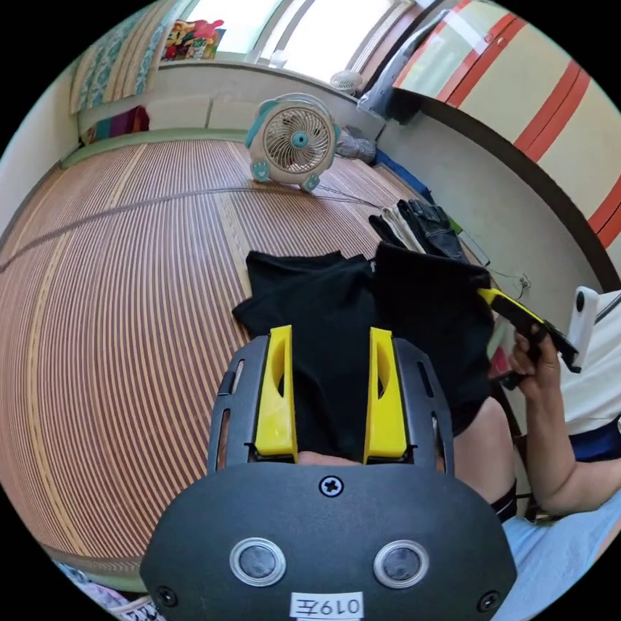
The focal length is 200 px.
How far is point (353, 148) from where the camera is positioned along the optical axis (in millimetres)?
1137

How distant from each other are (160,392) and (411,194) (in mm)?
1548

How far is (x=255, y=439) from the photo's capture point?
2.40 inches

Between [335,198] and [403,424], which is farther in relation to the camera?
[335,198]

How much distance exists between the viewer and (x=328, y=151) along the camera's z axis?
1.788 ft

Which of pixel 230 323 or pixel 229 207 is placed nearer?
pixel 230 323

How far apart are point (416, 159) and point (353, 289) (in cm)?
158.4

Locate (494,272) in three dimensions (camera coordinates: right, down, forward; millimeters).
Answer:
(1209, -288, 1005)

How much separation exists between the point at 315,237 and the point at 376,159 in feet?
4.529

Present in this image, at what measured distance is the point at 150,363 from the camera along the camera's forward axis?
0.206 m

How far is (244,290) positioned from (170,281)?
0.396 feet

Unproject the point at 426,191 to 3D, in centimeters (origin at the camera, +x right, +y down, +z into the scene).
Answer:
(77.0, -82.9, 112.8)

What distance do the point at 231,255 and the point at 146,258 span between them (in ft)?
0.509

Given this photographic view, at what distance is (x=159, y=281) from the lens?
271 millimetres

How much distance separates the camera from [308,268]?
0.379 m

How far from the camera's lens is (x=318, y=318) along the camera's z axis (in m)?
0.321

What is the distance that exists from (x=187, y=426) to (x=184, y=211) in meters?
0.419

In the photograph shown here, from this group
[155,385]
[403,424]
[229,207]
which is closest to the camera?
[403,424]

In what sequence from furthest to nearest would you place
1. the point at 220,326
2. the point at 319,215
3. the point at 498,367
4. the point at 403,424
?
the point at 498,367 → the point at 319,215 → the point at 220,326 → the point at 403,424

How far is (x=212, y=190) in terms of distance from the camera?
1.483ft

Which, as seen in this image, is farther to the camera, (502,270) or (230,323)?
(502,270)

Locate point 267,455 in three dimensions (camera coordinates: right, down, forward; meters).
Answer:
(-0.016, 0.049, 0.058)

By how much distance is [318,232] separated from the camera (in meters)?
0.480
